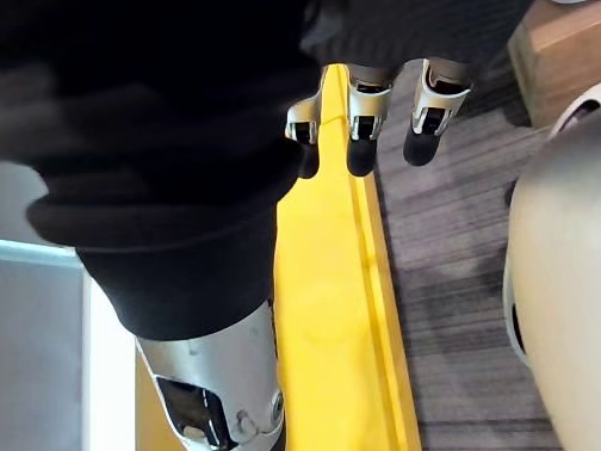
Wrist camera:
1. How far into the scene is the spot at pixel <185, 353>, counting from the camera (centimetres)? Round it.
Roughly 6 cm.
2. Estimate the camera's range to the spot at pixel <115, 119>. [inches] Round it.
Approximately 2 in.
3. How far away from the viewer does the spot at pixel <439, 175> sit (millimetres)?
The depth is 635 mm.
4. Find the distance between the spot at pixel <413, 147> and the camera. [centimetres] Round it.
19 cm or so.
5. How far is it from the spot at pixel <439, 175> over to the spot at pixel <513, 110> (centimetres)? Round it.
About 15 cm, straight-line.
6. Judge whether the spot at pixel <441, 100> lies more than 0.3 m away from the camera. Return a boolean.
False
